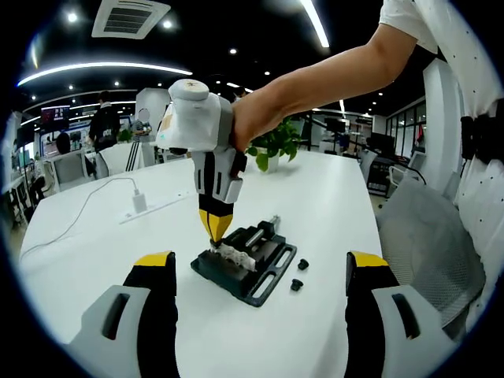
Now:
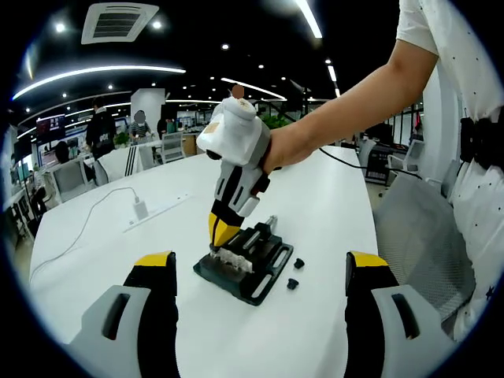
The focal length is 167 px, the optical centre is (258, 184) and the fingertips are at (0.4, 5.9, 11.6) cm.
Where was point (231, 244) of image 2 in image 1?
[233, 241]
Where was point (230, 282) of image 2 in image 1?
[230, 280]
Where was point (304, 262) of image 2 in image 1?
[308, 263]
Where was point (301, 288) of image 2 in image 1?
[305, 289]
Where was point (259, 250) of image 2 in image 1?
[261, 249]
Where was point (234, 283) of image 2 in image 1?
[234, 281]
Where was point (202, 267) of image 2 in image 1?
[201, 263]
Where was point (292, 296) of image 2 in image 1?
[296, 297]
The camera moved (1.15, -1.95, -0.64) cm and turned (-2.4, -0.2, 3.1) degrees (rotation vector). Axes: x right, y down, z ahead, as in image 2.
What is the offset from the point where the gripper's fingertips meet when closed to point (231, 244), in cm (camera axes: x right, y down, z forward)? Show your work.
Match in image 1: (233, 241)
Lens distortion: small
Corrected for the turn = (233, 241) rotated by (2.4, 0.2, -3.1) degrees = (237, 235)
Disparity in y = 235 − 244 = -9 px, too small to triangulate
Estimated depth ≈ 30.1 cm
Right of the camera ≈ -5.0 cm
Down from the camera ≈ 11.5 cm
Offset = (right, down, depth) − fingertips = (-5.0, 11.5, 30.1) − (0.4, 5.9, 11.6) = (-5.4, 5.6, 18.5) cm
Between the fingers? no
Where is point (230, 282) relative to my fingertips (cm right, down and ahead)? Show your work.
Match in image 1: (230, 280)
Lens distortion: too large to triangulate
Estimated depth ≈ 20.4 cm
Right of the camera ≈ -3.9 cm
Down from the camera ≈ 13.8 cm
Offset = (right, down, depth) − fingertips = (-3.9, 13.8, 20.4) − (0.4, 5.9, 11.6) = (-4.3, 7.9, 8.8) cm
Between the fingers? no
